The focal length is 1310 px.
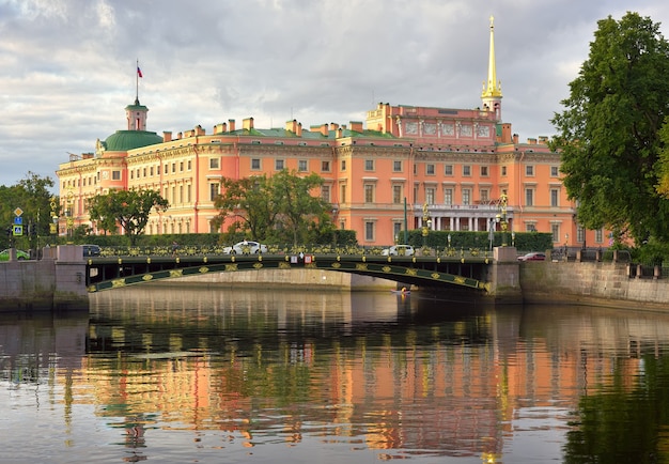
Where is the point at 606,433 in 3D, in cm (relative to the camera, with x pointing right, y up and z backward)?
(704, -521, -3397)

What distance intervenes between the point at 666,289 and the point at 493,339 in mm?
18191

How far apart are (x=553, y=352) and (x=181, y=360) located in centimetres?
1579

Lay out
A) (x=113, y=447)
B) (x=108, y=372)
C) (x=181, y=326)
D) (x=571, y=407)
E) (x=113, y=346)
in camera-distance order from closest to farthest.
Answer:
(x=113, y=447)
(x=571, y=407)
(x=108, y=372)
(x=113, y=346)
(x=181, y=326)

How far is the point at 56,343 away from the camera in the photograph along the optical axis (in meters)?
61.2

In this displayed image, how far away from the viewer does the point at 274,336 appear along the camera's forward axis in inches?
2623

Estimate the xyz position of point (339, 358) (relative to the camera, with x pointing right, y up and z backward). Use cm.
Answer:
(20, -523, -5419)

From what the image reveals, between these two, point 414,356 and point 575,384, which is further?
point 414,356

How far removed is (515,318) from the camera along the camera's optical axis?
258 feet

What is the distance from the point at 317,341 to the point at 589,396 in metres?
24.1

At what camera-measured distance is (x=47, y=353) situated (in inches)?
2226

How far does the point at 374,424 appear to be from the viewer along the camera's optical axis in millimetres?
35188

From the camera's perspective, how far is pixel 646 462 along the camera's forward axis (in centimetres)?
3036

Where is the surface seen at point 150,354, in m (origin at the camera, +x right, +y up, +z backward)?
(-7.96, -5.28, -56.66)

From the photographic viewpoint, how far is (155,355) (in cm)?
5609

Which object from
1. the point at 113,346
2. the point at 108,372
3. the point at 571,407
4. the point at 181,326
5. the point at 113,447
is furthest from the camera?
the point at 181,326

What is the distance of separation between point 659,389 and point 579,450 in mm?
12151

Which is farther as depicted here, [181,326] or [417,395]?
[181,326]

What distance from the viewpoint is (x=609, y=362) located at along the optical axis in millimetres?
51438

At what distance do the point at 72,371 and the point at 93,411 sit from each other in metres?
12.0

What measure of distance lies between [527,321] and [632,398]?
34.5 meters

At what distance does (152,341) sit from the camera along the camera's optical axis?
6344cm
